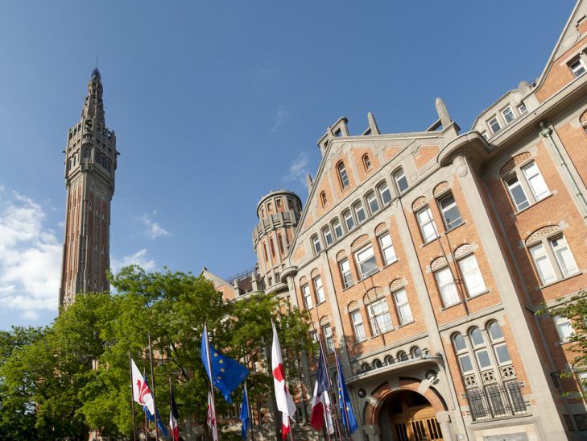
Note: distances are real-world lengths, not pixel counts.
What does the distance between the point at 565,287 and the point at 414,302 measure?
24.2 feet

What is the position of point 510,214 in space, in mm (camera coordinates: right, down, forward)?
(10684, -319, 21626)

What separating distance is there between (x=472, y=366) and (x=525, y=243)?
20.7ft

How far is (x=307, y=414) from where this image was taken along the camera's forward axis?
29.1 m

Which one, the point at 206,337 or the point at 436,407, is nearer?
the point at 206,337

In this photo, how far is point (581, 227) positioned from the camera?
61.7ft

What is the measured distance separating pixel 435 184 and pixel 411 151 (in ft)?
9.90

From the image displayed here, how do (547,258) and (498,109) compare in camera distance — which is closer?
(547,258)

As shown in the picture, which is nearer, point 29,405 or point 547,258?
point 547,258

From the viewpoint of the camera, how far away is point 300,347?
2679 centimetres

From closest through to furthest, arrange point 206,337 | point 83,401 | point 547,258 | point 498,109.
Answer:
point 206,337, point 547,258, point 498,109, point 83,401

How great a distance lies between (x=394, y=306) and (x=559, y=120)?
12.6 m

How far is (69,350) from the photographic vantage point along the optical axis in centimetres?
3459

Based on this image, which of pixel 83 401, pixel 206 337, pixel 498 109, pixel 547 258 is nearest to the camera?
pixel 206 337

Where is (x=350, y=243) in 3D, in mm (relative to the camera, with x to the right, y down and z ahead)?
(3753, 1531, 28700)

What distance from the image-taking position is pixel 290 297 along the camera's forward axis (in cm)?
3328

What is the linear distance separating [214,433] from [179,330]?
33.4 feet

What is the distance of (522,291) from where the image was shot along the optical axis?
789 inches

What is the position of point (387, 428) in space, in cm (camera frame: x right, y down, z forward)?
(542, 1195, 2517)

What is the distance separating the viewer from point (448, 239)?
23014mm

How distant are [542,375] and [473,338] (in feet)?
11.7

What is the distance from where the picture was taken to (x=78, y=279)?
238 ft

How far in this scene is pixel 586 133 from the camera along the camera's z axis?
1977 cm
